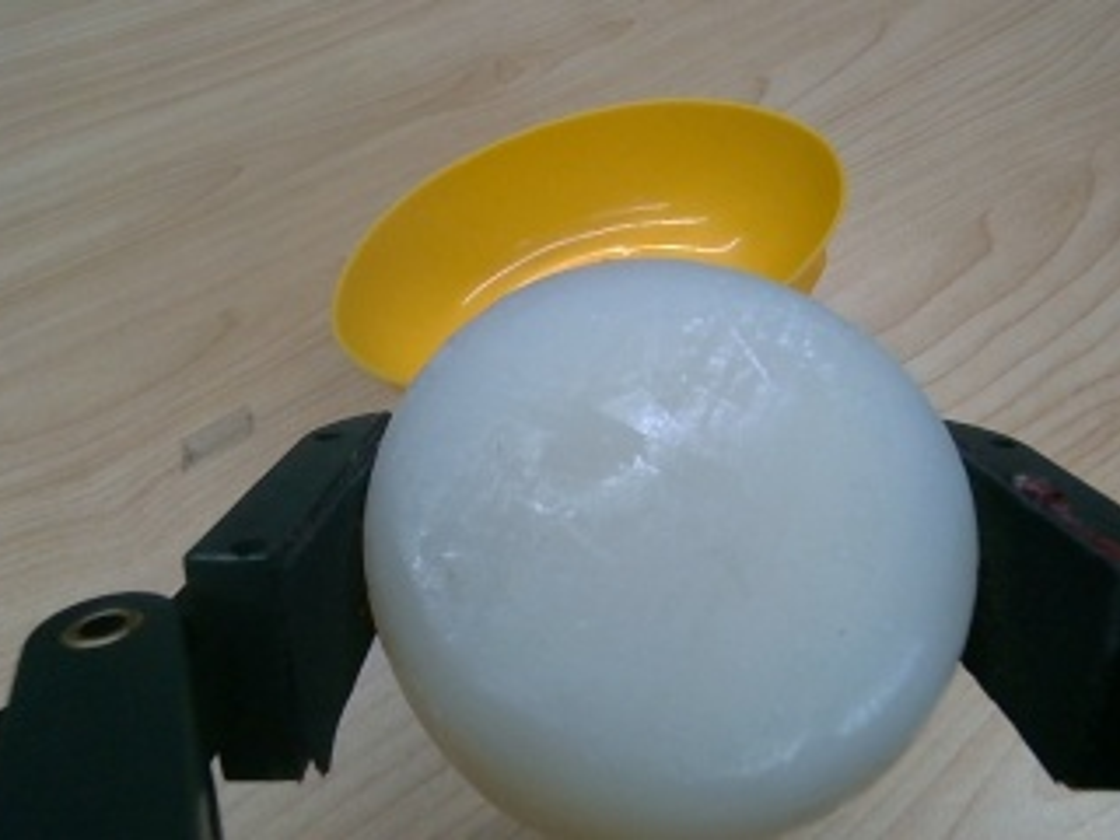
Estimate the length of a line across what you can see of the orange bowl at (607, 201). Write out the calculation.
Actual span ≈ 12.4 cm
Edge pixels: (338, 287), (841, 166)
Span in pixels = √((841 - 338)² + (287 - 166)²) = 517 px
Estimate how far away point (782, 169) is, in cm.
19.6
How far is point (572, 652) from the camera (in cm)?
6.9
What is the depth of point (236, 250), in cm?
24.6
